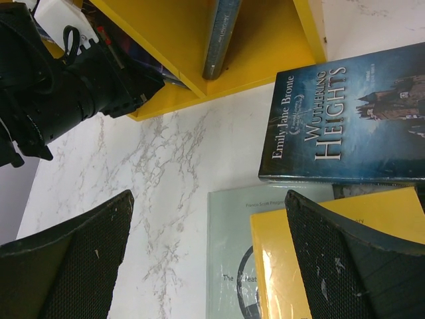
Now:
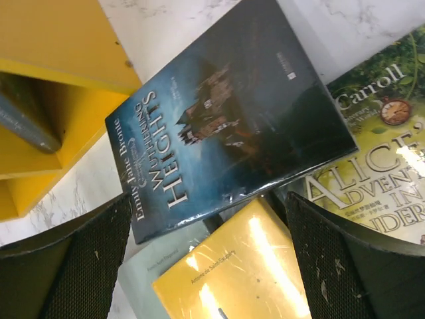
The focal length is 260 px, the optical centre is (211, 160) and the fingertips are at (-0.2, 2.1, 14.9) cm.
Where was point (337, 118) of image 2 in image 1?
out of view
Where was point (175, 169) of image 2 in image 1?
[339, 132]
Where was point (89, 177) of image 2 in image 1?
[223, 113]
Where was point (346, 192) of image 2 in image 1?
out of view
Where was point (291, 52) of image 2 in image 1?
out of view
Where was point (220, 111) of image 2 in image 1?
[415, 105]
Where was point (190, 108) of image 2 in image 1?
[381, 92]
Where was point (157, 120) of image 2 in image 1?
[337, 90]
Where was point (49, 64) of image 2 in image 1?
out of view
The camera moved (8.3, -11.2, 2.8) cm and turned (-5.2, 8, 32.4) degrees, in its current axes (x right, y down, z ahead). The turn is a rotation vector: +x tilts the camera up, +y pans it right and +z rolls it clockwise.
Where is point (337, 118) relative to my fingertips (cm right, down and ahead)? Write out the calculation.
Same point in image 1: out of view, so can't triangulate
Depth by eye ≈ 16.5 cm
Right of the camera = (x - centre x) * depth / focal length = (337 - 211) * 16.5 / 260 = 8.0 cm
Down from the camera = (y - centre y) * depth / focal length = (118 - 160) * 16.5 / 260 = -2.7 cm
From the fingertips = (right, down, depth) - fingertips = (8.0, -2.7, 16.5) - (-0.2, 2.1, 14.9) = (8.2, -4.8, 1.6) cm
Between the fingers? no
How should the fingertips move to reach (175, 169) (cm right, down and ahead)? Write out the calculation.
Same point in image 1: (339, 132)
Lens distortion: small
With the camera's turn undone = (339, 132) rotated by (5.2, -8, -32.4) degrees = (261, 58)
Shift in y = 58 - 169 = -111 px
Pixels from centre = 58 - 160 = -102 px
Depth = (focal length * move down - pixels from centre * move ahead) / shift = (260 * (-11.2) - (-102) * 2.8) / (-111) = (-2912 - (-285.6)) / (-111) = -2626.4 / (-111) = 23.7 cm
Right of the camera = (x - centre x) * depth / focal length = (175 - 211) * 23.7 / 260 = -3.3 cm
Down from the camera = (y - centre y) * depth / focal length = (169 - 160) * 23.7 / 260 = 0.8 cm
From the fingertips = (right, down, depth) - fingertips = (-3.3, 0.8, 23.7) - (-0.2, 2.1, 14.9) = (-3.1, -1.3, 8.8) cm
Between the fingers? no
